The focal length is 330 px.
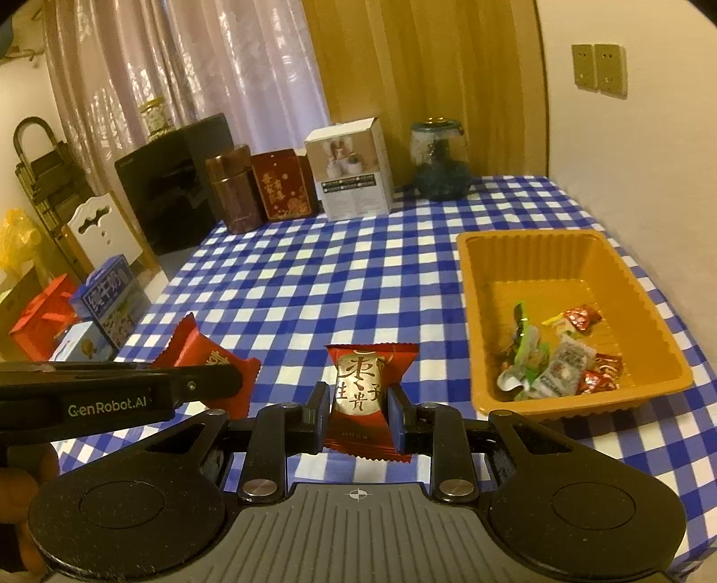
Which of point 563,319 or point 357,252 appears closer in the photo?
point 563,319

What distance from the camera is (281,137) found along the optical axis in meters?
1.47

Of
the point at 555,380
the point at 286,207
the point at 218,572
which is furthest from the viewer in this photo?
the point at 286,207

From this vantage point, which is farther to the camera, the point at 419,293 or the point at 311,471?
the point at 419,293

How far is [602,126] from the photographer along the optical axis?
396mm

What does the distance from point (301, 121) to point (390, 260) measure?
4.111 feet

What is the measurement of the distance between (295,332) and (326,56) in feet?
1.92

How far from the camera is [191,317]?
0.18m

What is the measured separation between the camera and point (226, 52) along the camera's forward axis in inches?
45.90

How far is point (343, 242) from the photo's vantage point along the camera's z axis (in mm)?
602

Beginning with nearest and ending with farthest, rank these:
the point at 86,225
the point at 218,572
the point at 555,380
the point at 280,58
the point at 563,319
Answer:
the point at 218,572, the point at 555,380, the point at 563,319, the point at 86,225, the point at 280,58

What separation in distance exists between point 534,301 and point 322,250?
1.211 feet

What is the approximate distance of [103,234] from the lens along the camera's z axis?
1.19 metres

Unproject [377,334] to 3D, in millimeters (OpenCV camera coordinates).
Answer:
(26, 28, 403)

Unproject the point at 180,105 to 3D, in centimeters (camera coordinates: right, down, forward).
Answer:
(-88.2, -103.3, 128.5)

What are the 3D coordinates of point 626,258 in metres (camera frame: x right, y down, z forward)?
(0.421, -0.081, 0.392)

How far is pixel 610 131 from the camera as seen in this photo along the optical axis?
14.88 inches

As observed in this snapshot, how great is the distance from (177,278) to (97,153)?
176.0 centimetres

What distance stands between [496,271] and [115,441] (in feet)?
1.82

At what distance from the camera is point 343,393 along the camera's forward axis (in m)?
0.14

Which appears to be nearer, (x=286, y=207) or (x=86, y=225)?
(x=286, y=207)

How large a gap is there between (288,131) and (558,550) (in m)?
1.73

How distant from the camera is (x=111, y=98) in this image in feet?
4.00
